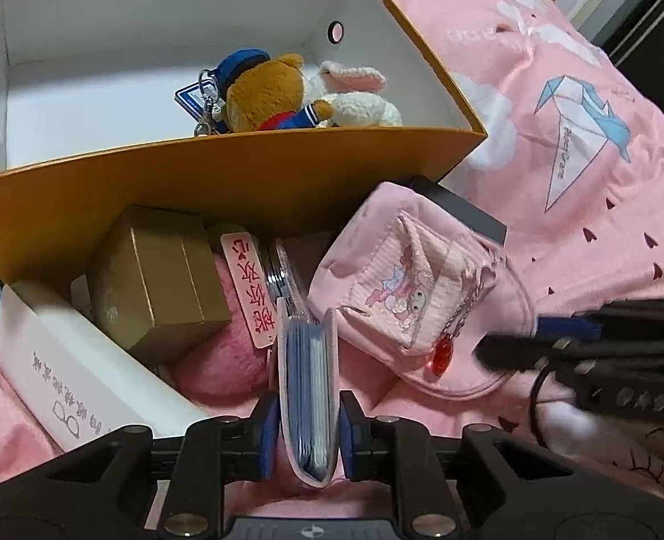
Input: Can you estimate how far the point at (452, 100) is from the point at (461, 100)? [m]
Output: About 0.008 m.
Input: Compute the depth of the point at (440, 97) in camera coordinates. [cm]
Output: About 29.0 cm.
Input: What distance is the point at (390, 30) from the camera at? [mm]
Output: About 311 mm.
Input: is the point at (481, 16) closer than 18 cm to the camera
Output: Nope.
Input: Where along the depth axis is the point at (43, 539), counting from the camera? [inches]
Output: About 1.7 in.
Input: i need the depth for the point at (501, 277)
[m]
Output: About 0.209 m.
